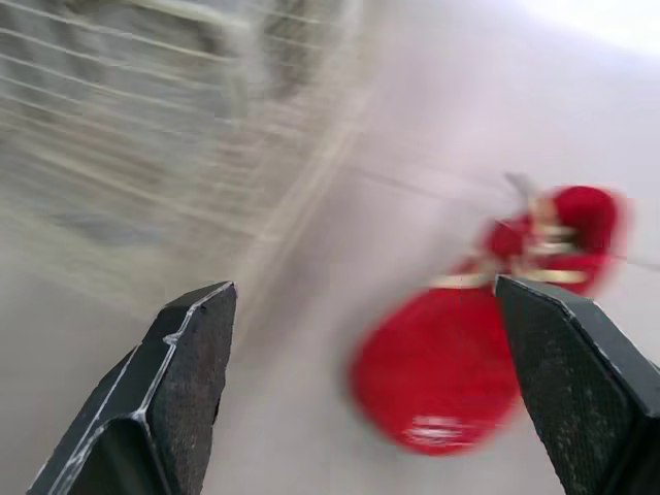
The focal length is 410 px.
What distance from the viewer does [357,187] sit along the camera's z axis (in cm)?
26.1

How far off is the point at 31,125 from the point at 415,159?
10.52 inches

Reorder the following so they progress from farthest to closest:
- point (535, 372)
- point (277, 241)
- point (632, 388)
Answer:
point (277, 241) > point (535, 372) > point (632, 388)

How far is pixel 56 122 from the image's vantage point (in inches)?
11.15

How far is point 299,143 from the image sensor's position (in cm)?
28.0

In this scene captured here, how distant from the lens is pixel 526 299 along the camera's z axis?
8.6 centimetres

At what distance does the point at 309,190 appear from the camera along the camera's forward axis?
0.847 feet

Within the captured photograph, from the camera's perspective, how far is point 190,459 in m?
0.068

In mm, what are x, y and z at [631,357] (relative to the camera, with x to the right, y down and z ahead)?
(48, 17, 64)

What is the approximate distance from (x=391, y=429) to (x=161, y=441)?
0.399 ft

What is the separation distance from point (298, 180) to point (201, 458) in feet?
0.675

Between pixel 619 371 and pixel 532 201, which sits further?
pixel 532 201

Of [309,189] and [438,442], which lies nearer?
[438,442]

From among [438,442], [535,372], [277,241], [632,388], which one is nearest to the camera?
[632,388]

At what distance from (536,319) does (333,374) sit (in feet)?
0.408

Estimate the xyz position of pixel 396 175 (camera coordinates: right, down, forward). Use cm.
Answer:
(4.3, -4.8, 26.7)

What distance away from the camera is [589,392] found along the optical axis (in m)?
0.065

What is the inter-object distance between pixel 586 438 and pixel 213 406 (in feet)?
0.222

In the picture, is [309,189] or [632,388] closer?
[632,388]

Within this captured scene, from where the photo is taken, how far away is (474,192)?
0.255m

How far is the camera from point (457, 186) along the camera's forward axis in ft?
0.851

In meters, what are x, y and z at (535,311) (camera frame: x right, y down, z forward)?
(0.042, 0.013, 0.082)
